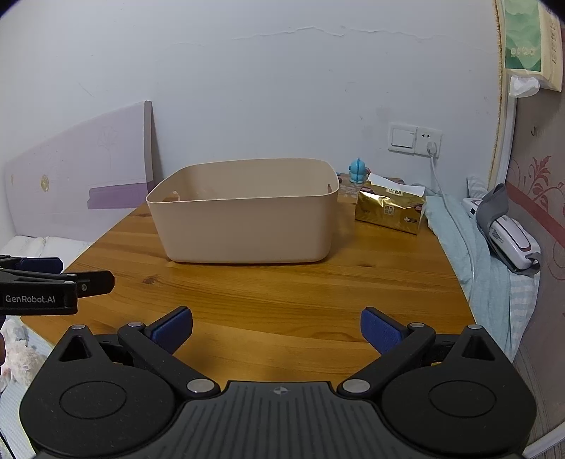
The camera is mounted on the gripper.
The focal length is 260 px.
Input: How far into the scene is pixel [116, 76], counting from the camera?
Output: 686 millimeters
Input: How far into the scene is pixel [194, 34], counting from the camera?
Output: 595 millimeters
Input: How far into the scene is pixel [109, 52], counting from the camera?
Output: 630 millimeters
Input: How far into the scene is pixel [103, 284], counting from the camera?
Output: 175 millimeters
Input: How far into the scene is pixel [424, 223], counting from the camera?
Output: 504 millimeters
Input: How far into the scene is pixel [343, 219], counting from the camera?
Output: 528 millimeters
